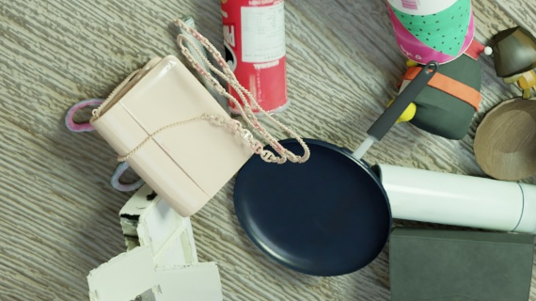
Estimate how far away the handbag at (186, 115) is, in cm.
90.6
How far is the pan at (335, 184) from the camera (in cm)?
100.8
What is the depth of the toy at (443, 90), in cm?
100.4
